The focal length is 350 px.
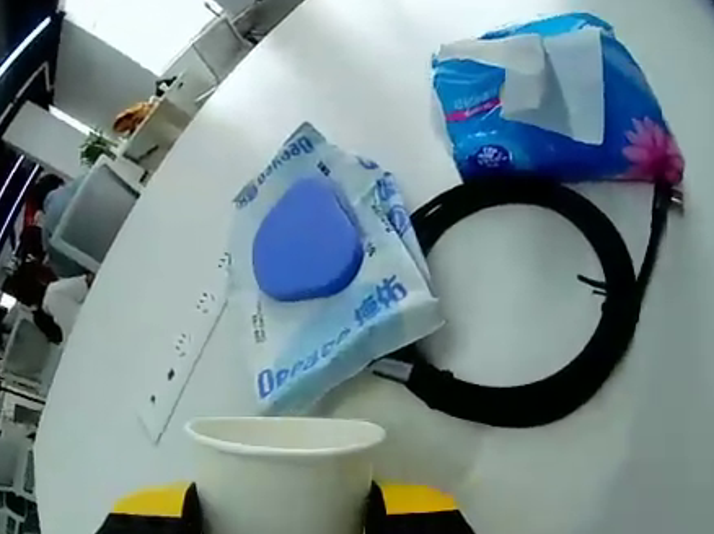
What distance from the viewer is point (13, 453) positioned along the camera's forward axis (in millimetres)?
1314

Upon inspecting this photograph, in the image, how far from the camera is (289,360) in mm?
172

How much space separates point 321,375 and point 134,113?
151.25 inches

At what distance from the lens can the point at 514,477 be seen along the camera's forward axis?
0.114 meters

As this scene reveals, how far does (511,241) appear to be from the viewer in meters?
0.169

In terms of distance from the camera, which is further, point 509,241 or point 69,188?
point 69,188

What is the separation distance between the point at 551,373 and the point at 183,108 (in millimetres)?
3600

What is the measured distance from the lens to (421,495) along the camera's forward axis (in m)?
0.086

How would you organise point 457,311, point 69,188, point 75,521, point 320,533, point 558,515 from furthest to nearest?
point 69,188 > point 75,521 > point 457,311 > point 558,515 > point 320,533

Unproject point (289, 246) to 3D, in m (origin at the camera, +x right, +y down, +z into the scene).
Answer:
(-0.044, -0.014, 0.225)

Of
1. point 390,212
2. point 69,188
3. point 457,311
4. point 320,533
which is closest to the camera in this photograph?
point 320,533

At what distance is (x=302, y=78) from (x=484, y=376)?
19.14 inches

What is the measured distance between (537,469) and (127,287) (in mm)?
565

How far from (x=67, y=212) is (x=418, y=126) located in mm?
1438

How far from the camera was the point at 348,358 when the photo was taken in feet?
0.503

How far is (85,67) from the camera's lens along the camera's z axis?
10.689ft

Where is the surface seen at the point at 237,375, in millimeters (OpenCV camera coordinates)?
(-85, 77, 226)

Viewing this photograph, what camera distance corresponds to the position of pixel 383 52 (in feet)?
1.218

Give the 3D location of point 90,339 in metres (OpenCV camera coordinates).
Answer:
(-0.489, 0.118, 0.487)

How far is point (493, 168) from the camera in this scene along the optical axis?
17.5 centimetres

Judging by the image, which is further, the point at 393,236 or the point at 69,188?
the point at 69,188

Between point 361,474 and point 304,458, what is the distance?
0.021m

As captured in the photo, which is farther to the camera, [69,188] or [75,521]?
[69,188]
